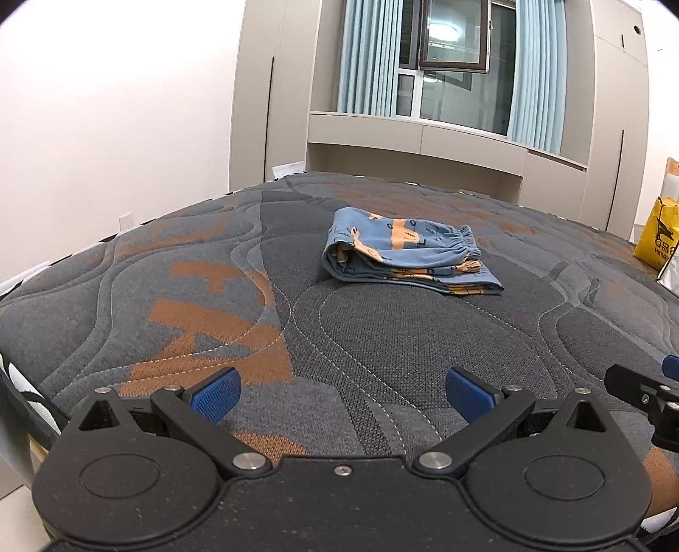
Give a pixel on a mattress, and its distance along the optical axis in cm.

(212, 305), 26.1 cm

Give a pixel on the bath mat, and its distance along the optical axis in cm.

I'd need a view that shows the bath mat, and this one doesn't.

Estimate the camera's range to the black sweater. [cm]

I can't spot any black sweater.

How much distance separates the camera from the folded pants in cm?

About 35.3 cm.

